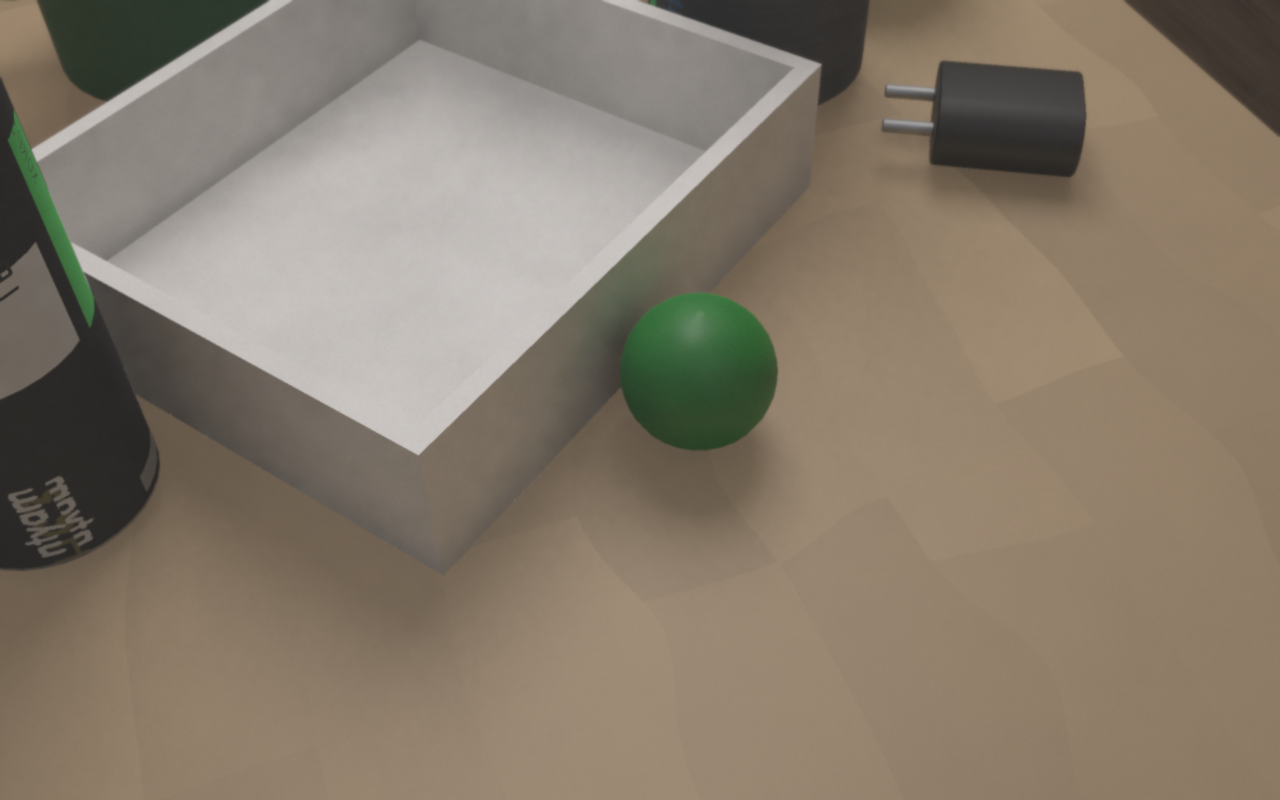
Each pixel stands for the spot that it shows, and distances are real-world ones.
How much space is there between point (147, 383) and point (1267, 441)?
0.29m

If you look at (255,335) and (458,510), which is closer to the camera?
(458,510)

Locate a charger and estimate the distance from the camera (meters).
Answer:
(1000, 118), 0.409 meters

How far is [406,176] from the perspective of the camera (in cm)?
42.5

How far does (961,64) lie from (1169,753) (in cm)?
22.8

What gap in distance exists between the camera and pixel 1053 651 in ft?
1.00

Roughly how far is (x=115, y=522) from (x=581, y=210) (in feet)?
0.54

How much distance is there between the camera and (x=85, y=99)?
46.2cm

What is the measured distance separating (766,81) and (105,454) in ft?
0.69

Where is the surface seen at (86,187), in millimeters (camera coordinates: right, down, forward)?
(-157, -60, 382)

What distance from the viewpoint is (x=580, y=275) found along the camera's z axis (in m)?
0.33

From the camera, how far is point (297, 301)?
0.39 meters

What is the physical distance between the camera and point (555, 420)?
340mm

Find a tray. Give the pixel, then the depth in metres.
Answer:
(421, 232), 0.406 metres

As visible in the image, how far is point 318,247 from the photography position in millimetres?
402

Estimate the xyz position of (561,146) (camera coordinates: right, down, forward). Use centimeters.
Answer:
(-2.5, -8.2, 43.4)

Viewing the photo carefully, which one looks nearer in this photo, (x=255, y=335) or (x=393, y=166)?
(x=255, y=335)

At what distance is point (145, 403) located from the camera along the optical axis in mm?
364

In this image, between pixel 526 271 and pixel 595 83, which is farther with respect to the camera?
pixel 595 83
